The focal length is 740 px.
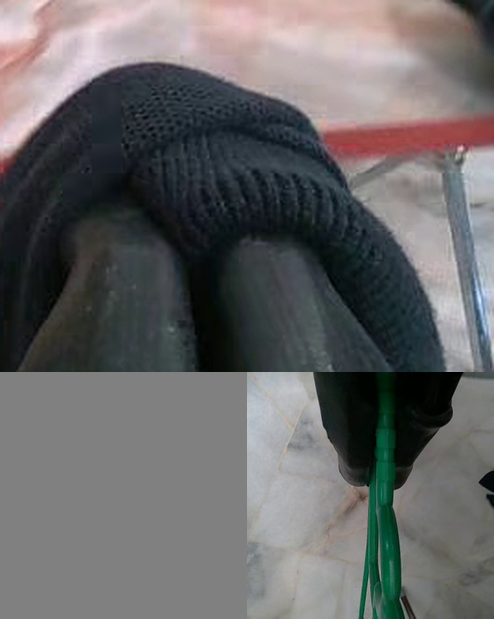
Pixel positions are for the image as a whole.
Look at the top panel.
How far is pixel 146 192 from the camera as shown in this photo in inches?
3.28

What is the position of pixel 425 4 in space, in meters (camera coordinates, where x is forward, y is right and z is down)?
(0.386, 0.088, -0.091)

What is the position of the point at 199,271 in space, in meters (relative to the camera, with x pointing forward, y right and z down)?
(0.078, -0.005, 0.009)

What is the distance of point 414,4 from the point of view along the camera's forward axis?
1.262 ft

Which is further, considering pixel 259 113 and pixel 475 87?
pixel 475 87

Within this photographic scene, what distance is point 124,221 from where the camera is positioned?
79 millimetres

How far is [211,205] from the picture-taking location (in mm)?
78

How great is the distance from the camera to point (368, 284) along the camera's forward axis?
87mm

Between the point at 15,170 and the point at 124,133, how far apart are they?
0.114 ft

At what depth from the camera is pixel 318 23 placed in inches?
13.90

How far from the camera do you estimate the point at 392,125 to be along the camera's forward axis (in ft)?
0.950

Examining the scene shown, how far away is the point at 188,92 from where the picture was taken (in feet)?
0.315

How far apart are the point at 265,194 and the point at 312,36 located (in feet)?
0.887

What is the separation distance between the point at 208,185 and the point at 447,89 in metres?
0.252
